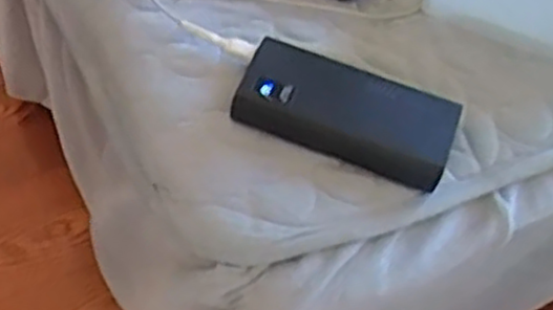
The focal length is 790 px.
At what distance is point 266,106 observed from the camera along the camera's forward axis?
0.52m

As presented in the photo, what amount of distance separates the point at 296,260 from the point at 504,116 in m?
0.17

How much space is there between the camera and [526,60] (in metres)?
0.59

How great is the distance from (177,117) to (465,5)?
23.2cm

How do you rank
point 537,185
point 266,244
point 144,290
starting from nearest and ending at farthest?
point 266,244
point 537,185
point 144,290

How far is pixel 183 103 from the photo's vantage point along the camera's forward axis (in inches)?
21.17

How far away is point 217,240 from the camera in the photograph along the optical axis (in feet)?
1.63

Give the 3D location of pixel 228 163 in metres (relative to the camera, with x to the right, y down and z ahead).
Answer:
(-0.031, 0.006, 0.509)

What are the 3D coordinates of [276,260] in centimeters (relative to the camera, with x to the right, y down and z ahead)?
(0.0, 6.5, 49.1)

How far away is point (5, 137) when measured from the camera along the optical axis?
1.04m

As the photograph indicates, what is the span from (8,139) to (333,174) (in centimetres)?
66.0

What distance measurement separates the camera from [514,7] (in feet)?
1.88

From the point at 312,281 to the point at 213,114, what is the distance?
0.13m

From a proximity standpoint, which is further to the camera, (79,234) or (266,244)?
(79,234)

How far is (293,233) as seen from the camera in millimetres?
486

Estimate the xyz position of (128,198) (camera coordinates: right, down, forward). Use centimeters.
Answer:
(-11.0, 3.2, 57.8)

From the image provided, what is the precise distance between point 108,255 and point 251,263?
24.3 cm

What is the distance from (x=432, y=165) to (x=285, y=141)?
0.10 meters

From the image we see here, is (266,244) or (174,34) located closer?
(266,244)

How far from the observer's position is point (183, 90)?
54.2 centimetres

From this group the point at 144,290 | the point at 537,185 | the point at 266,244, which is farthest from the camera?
the point at 144,290

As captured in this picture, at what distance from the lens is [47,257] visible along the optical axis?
945 millimetres

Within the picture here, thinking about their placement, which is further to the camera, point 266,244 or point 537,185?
point 537,185
